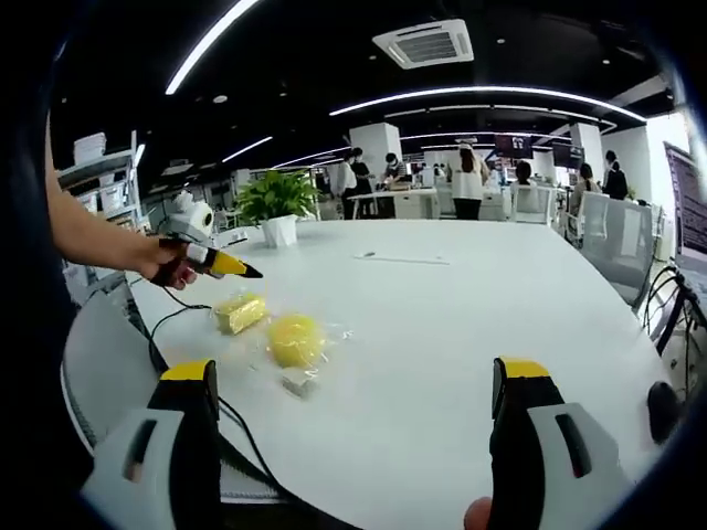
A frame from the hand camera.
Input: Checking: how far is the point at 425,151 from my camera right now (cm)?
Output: Roughly 550.7 centimetres.
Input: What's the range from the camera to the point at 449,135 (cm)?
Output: I'd estimate 507.4 centimetres.
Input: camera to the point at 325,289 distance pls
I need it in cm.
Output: About 52.9 centimetres.
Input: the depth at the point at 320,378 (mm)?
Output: It's roughly 262 millimetres from the lens.
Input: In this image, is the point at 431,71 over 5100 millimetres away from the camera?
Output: Nope
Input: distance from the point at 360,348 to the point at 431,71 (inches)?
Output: Close to 153.2 inches.
